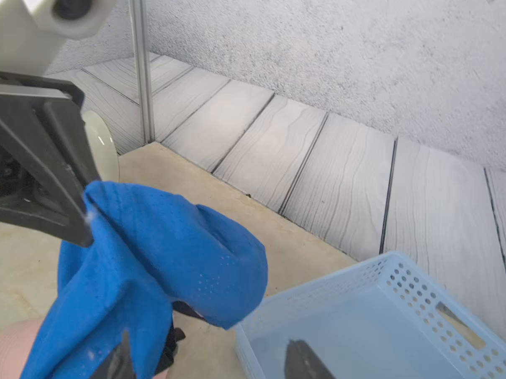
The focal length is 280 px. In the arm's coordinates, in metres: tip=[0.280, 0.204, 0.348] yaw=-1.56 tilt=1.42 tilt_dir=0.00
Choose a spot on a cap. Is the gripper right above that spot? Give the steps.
Cap: at (2, 364)
Spot straight below the gripper: below the picture
Offset right in the picture ≈ -0.273 m
Offset up in the picture ≈ 0.131 m
Picture right, in the arm's axes = (cos(yaw), sin(yaw)) = (cos(-1.56), sin(-1.56)) = (0.011, -1.000)
Picture up, in the arm's axes = (-sin(yaw), cos(yaw)) = (1.000, 0.011)
Move = offset right * picture right + offset up * picture up = -0.273 * (0.011, -1.000) + 0.131 * (1.000, 0.011) = (0.128, 0.274) m
New position = tip + move = (0.280, 0.204) + (0.128, 0.274) = (0.408, 0.478) m
Length of the move = sqrt(0.128^2 + 0.274^2) = 0.302 m
Lined up (within 0.02 m)? 0.302 >= 0.02, so no
